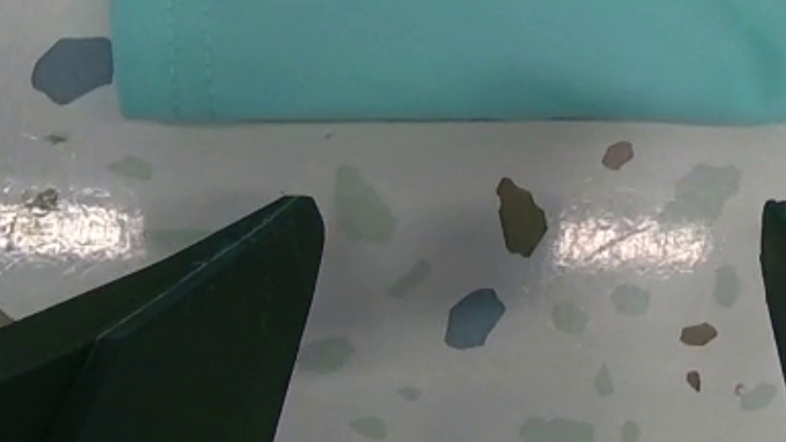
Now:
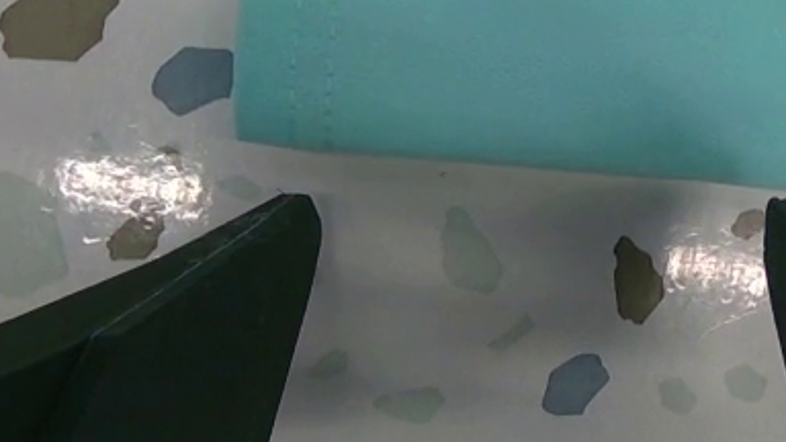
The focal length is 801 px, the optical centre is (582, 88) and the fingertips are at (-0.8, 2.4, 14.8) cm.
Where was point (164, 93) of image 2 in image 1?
[45, 84]
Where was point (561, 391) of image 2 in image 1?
[462, 326]
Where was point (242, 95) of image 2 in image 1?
[124, 79]
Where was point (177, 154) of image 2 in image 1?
[63, 142]
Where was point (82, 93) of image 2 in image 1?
out of view
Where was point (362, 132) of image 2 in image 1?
[246, 102]
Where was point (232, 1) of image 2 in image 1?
out of view
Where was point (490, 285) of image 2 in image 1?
[384, 235]
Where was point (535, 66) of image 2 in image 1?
[407, 27]
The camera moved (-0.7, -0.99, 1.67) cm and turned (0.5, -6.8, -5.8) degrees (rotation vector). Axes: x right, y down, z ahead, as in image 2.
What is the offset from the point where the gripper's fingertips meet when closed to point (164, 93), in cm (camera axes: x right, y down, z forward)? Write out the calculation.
In image 1: (45, 84)
Lens distortion: small
Corrected for the turn = (45, 84) rotated by (-0.5, 6.8, 5.8) degrees = (176, 45)
Parallax in y = 45 - 93 = -48 px
Pixels from centre = 45 - 88 = -43 px
Depth = (focal length * move down - pixels from centre * move ahead) / parallax = (801 * (-0.99) - (-43) * 1.67) / (-48) = (-792.99 - (-71.81)) / (-48) = -721.18 / (-48) = 15.0 cm
Right of the camera = (x - centre x) * depth / focal length = (164 - 582) * 15.0 / 801 = -7.8 cm
Down from the camera = (y - centre y) * depth / focal length = (93 - 88) * 15.0 / 801 = 0.1 cm
Offset = (right, down, depth) - fingertips = (-7.8, 0.1, 15.0) - (-0.8, 2.4, 14.8) = (-7.0, -2.3, 0.2) cm
Would closing now pinch that exact spot? no
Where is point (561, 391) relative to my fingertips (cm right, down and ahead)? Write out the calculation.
In image 1: (462, 326)
Lens distortion: small
Corrected for the turn = (462, 326) rotated by (-0.5, 6.8, 5.8) degrees = (534, 322)
Parallax in y = 322 - 391 = -69 px
Pixels from centre = 322 - 88 = 234 px
Depth = (focal length * move down - pixels from centre * move ahead) / parallax = (801 * (-0.99) - 234 * 1.67) / (-69) = (-792.99 - 390.78) / (-69) = -1183.77 / (-69) = 17.2 cm
Right of the camera = (x - centre x) * depth / focal length = (561 - 582) * 17.2 / 801 = -0.5 cm
Down from the camera = (y - centre y) * depth / focal length = (391 - 88) * 17.2 / 801 = 6.5 cm
Offset = (right, down, depth) - fingertips = (-0.5, 6.5, 17.2) - (-0.8, 2.4, 14.8) = (0.3, 4.1, 2.4) cm
Would closing now pinch that exact spot? no
